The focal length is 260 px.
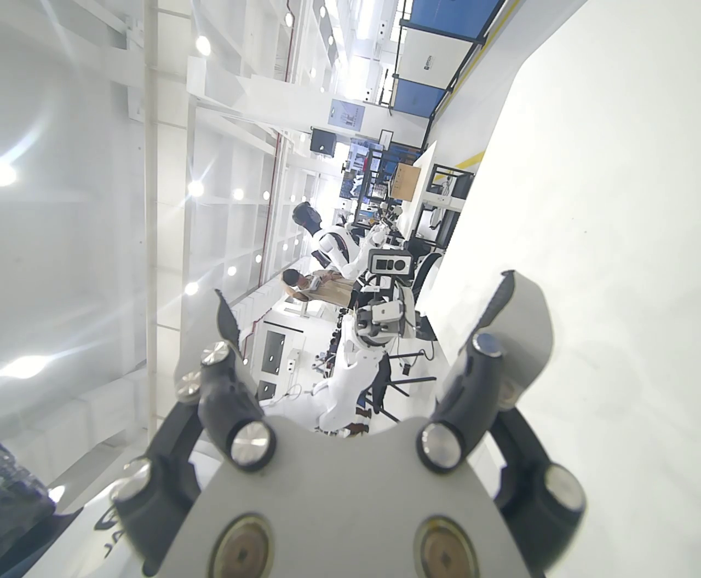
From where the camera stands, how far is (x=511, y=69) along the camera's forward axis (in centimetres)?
202.5

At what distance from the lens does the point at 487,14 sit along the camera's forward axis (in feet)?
8.24

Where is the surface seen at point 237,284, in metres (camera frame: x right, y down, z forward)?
(-2.363, 0.186, 4.940)

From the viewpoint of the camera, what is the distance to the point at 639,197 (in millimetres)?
208

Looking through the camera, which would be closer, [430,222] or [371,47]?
[430,222]

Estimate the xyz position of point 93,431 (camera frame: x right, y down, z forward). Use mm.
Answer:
(-3160, 1880, 2894)

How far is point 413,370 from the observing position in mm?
2962

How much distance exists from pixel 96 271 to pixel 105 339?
882mm

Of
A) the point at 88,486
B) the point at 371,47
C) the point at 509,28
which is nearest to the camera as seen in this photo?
the point at 509,28

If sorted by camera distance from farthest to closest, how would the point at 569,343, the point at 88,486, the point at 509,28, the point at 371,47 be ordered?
the point at 371,47 → the point at 88,486 → the point at 509,28 → the point at 569,343

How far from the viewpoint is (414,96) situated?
13.694 feet

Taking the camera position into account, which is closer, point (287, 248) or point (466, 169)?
point (466, 169)

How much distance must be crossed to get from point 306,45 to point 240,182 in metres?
2.77

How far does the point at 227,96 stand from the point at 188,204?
1.43 meters

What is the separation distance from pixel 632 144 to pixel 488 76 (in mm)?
3125

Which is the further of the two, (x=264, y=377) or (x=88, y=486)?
(x=264, y=377)

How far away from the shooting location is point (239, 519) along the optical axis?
4.8 cm

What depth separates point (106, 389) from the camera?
9.640 feet

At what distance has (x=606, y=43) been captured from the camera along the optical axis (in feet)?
0.93

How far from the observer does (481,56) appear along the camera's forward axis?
284.6 cm

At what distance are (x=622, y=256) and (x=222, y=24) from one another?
4.59 metres

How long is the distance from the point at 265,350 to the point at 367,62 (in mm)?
6322

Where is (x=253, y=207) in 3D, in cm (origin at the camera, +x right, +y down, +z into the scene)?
(-196.2, -132.7, 475.1)
